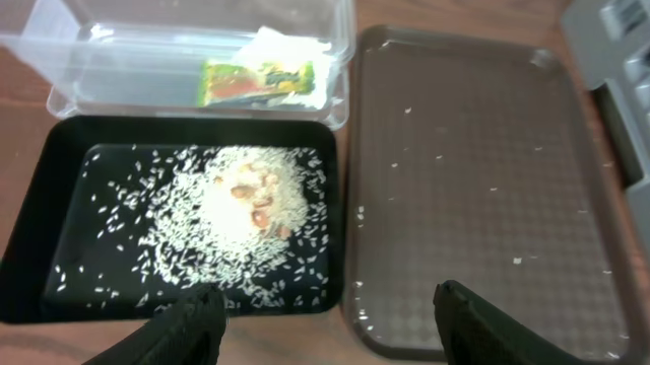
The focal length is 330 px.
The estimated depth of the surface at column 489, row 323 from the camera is 6.7 centimetres.
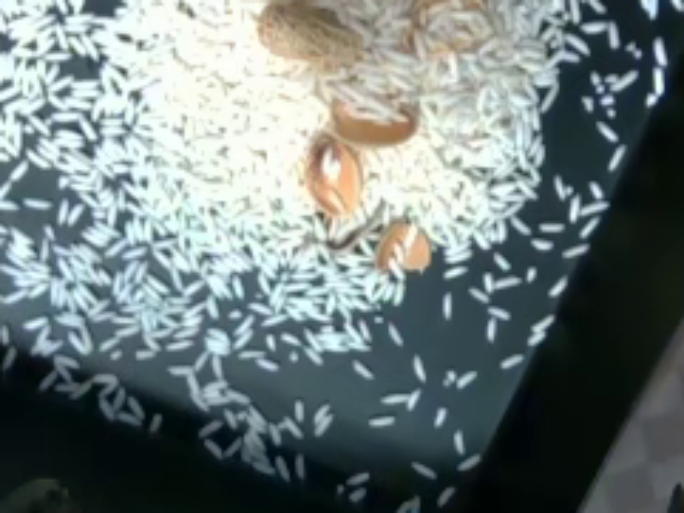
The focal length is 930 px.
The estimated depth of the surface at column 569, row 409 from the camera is 22.4 centimetres.
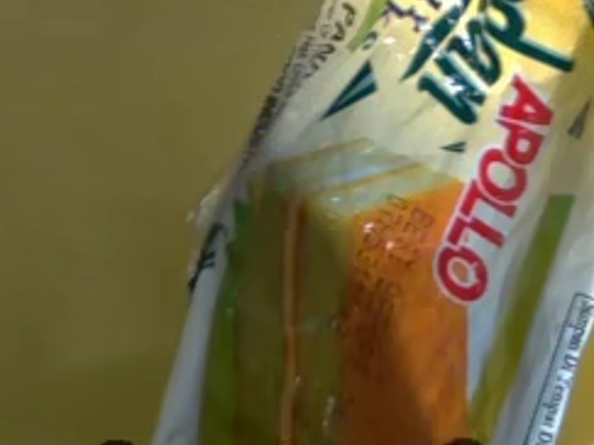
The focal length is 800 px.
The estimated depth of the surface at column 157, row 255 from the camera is 11.4 centimetres.
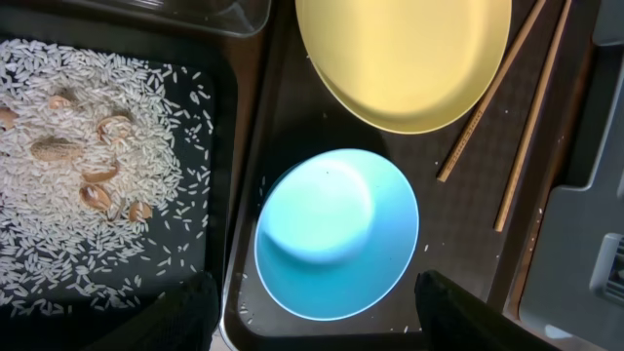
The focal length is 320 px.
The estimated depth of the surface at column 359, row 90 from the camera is 24.3 centimetres.
